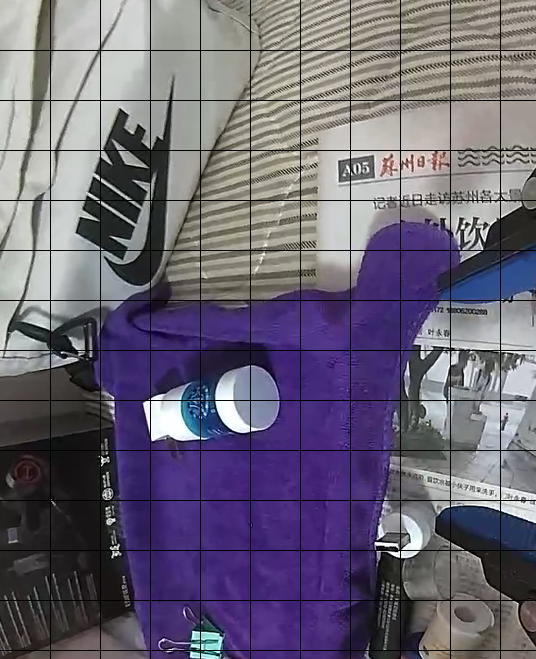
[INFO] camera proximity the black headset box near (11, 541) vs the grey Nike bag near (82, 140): the grey Nike bag
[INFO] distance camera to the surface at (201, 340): 297 millimetres
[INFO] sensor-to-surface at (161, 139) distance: 260 millimetres
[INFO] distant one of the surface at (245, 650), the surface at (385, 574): the surface at (245, 650)
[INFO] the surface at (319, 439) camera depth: 229 millimetres
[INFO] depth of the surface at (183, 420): 258 millimetres
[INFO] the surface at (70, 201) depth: 249 millimetres
